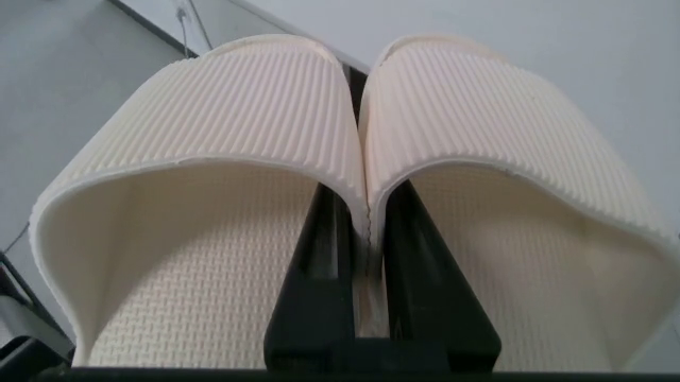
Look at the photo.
If I'm looking through this camera, how far away is pixel (589, 25)? Answer in a sentence. Pixel (589, 25) appears at a camera distance of 13.5 in.
If you measured straight from pixel (607, 54) to pixel (635, 31) with a ruler, what would you get? Tell me briefly. Straight-line distance, pixel (607, 54) to pixel (635, 31): 1.1 in.
please estimate depth for pixel (633, 58)
Answer in a sentence. The distance from the camera to pixel (633, 58) is 13.3 in.
So how far is pixel (589, 25) from pixel (633, 58)? Answer in a sentence. The direct distance between pixel (589, 25) and pixel (633, 58) works out to 2.1 in.
